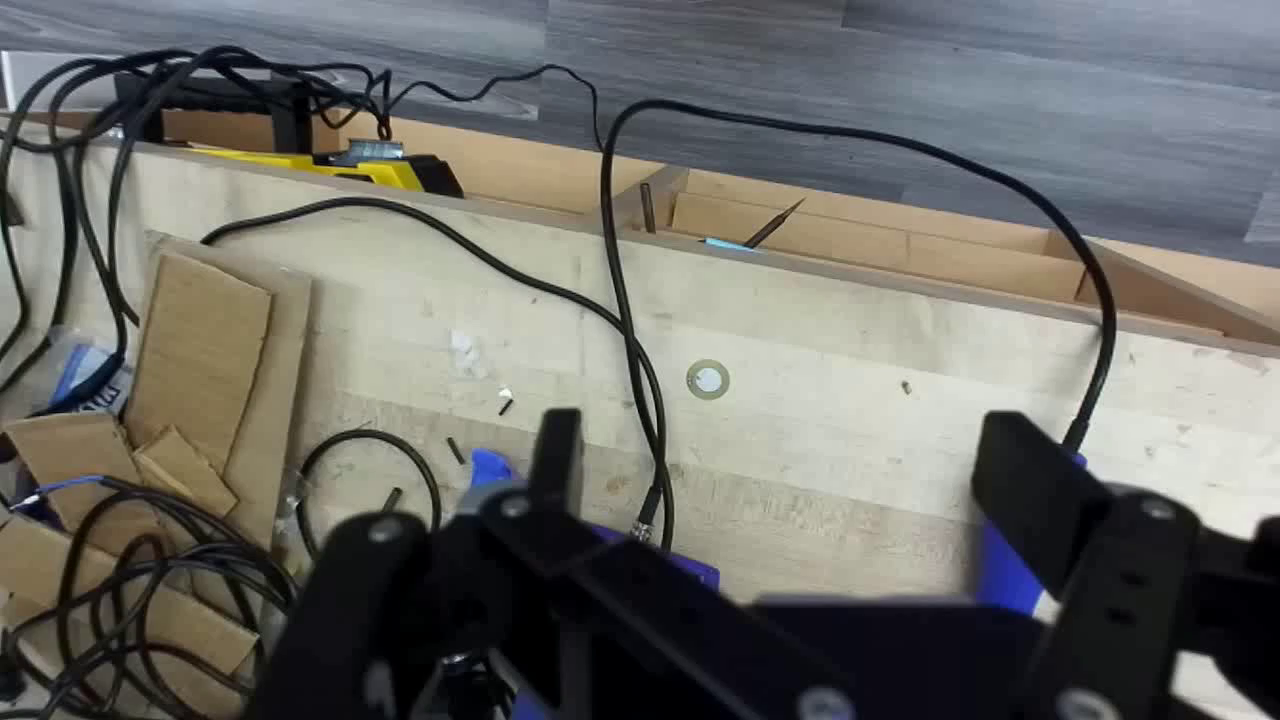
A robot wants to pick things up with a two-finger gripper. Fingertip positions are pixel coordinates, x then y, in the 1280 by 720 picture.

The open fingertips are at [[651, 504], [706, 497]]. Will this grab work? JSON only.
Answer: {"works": false, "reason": "off_balance"}

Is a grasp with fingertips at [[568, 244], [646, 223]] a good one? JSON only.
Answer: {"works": false, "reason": "off_balance"}

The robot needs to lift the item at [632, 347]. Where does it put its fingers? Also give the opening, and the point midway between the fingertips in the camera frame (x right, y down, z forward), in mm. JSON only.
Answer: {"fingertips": [[618, 379], [675, 368]], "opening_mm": 37, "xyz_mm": [1, 7, 455]}

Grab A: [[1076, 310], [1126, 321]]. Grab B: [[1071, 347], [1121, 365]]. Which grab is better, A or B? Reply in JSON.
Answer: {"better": "B", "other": "slips"}

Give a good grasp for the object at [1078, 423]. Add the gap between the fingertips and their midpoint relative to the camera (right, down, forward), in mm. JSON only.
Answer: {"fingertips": [[1062, 367], [1112, 381]], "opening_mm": 28, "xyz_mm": [248, 6, 412]}

